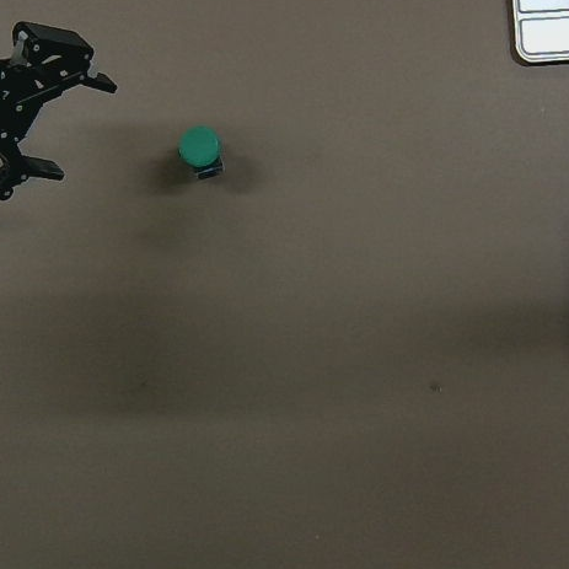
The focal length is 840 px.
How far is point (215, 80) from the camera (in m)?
0.86
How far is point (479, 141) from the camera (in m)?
0.86
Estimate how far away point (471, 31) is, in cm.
87.1
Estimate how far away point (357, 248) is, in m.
0.85
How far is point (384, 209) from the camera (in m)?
0.85
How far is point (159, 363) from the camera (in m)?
0.84
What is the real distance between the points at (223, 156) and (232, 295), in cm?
14.0
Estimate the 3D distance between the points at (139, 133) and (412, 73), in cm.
28.6
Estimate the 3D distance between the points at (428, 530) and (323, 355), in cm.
19.6
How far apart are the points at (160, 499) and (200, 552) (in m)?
0.06
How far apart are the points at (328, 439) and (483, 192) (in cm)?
29.2
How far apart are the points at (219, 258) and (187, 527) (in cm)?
26.3
